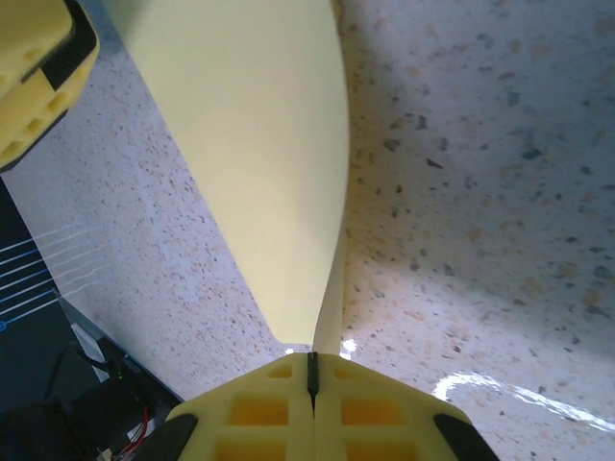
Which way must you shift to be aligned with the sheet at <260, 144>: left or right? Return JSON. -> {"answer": "left"}
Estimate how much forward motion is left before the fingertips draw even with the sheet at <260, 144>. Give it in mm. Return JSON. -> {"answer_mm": 58}
